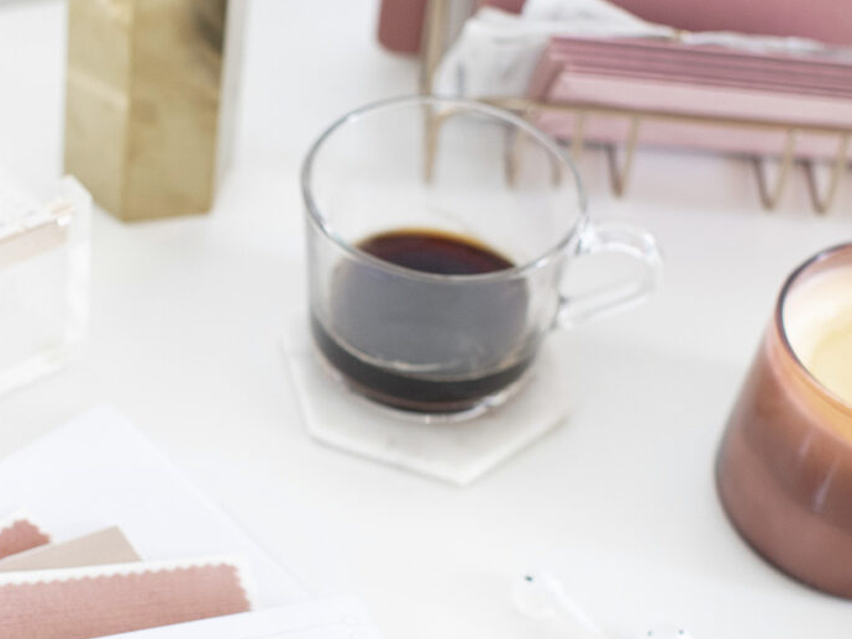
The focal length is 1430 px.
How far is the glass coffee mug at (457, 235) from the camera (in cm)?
65.4
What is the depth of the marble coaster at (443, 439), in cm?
65.6
